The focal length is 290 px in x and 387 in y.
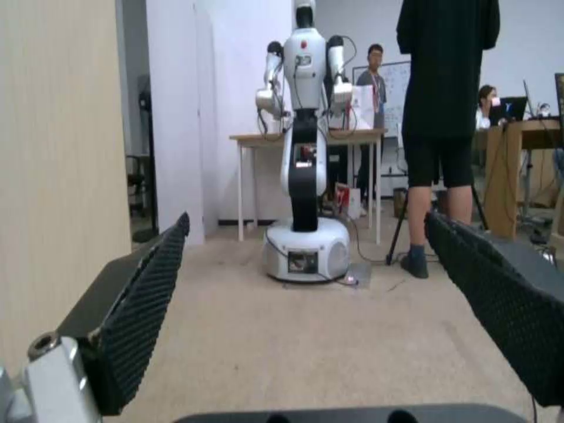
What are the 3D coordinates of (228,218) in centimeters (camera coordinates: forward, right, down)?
(298.5, -55.3, 3.3)

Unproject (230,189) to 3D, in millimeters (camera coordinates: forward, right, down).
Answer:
(2957, -524, -188)

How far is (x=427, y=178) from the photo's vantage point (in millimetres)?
1743

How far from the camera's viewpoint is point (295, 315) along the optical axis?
134.0cm

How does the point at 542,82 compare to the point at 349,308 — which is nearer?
the point at 349,308

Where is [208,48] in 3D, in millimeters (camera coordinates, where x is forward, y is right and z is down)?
(2657, -680, -1145)

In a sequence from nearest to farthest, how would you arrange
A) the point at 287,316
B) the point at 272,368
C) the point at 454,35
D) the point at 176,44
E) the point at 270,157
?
the point at 272,368 < the point at 287,316 < the point at 454,35 < the point at 176,44 < the point at 270,157

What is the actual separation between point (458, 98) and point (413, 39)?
1.231 feet

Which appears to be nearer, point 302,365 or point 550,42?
point 302,365

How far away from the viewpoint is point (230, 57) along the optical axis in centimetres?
284.8

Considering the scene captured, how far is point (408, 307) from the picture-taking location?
1.359m

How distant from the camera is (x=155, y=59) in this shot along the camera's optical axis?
225.0 centimetres

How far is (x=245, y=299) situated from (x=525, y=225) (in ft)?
8.469

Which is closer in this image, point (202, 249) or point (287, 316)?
point (287, 316)

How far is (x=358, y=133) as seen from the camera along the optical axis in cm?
230.4

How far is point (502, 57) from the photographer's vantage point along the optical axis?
4.386 metres

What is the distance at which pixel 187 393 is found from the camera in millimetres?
912

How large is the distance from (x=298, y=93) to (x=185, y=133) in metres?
1.016

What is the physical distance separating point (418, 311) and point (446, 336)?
0.626 feet

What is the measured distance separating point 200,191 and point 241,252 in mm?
537

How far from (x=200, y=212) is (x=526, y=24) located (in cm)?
520.9

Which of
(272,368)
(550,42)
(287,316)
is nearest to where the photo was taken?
(272,368)

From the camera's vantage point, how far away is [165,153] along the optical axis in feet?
7.609
